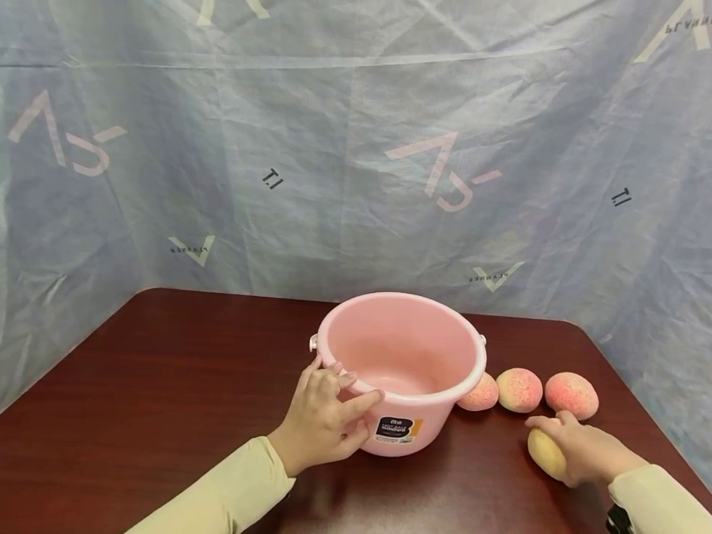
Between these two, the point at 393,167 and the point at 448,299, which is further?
the point at 448,299

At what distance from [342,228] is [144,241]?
41.6 centimetres

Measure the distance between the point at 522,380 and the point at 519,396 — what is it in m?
0.026

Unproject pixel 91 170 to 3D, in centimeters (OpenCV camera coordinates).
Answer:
(-44.5, -18.2, 61.7)

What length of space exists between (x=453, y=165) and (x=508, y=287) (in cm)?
35.0

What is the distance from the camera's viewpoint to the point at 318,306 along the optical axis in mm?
822

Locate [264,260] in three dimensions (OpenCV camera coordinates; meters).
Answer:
(-0.184, -0.015, 0.724)

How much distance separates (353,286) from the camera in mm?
758

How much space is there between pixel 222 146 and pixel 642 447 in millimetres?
849

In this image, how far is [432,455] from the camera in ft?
1.617

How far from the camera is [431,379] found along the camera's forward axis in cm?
58.6

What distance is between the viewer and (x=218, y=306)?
2.619 feet

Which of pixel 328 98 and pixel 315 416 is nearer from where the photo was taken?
pixel 315 416

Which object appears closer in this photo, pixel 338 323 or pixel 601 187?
pixel 338 323

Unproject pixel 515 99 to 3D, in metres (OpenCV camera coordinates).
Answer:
(0.229, -0.268, 0.493)

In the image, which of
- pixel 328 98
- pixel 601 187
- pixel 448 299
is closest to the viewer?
pixel 328 98

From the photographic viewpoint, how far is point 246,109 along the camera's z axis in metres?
0.550

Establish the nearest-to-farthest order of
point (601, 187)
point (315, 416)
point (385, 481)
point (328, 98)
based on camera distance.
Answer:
point (315, 416), point (385, 481), point (328, 98), point (601, 187)

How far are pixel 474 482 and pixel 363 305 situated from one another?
0.990 ft

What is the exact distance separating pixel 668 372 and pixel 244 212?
793 millimetres

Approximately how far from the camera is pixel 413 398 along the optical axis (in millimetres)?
372

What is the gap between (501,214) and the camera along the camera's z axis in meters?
0.625

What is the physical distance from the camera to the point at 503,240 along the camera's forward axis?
66.8cm
